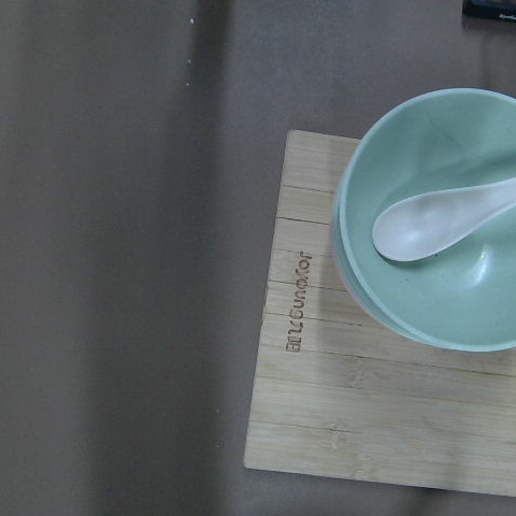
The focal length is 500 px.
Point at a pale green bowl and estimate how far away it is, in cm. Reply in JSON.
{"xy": [499, 289], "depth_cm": 29.0}
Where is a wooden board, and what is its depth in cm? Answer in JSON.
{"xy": [358, 402], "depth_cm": 35.2}
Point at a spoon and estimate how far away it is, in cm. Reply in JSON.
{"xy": [423, 225], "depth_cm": 29.2}
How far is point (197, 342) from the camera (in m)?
0.35
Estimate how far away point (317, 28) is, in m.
0.37
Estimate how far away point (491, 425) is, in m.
0.36
